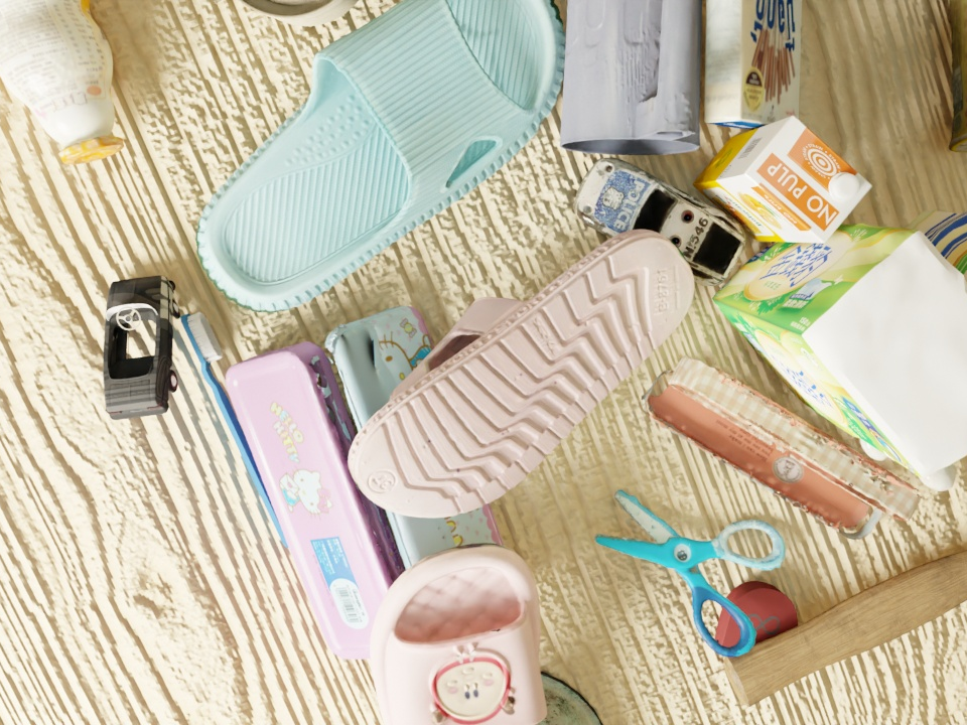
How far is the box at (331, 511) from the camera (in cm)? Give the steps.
Edges: (260, 357), (367, 658)
Actual size parallel to the image plane ≈ 20.5 cm
Apparent size = √((367 − 260)² + (658 − 357)²) = 319 px
Focal length ≈ 920 px
Distance = focal length × actual size ÷ apparent size = 920 × 20.5 ÷ 319 = 59.1 cm
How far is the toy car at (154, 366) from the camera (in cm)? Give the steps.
Edges: (138, 277), (140, 416)
Actual size parallel to the image plane ≈ 8.6 cm
Apparent size = √((140 − 138)² + (416 − 277)²) = 139 px
Distance = focal length × actual size ÷ apparent size = 920 × 8.6 ÷ 139 = 56.9 cm
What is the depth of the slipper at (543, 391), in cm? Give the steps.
Edges: (379, 507), (656, 232)
Actual size parallel to the image plane ≈ 24.1 cm
Apparent size = √((656 − 379)² + (507 − 232)²) = 390 px
Distance = focal length × actual size ÷ apparent size = 920 × 24.1 ÷ 390 = 56.9 cm
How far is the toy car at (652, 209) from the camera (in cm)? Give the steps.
Edges: (582, 182), (741, 262)
Actual size parallel to the image plane ≈ 11.3 cm
Apparent size = √((741 − 582)² + (262 − 182)²) = 178 px
Distance = focal length × actual size ÷ apparent size = 920 × 11.3 ÷ 178 = 58.4 cm
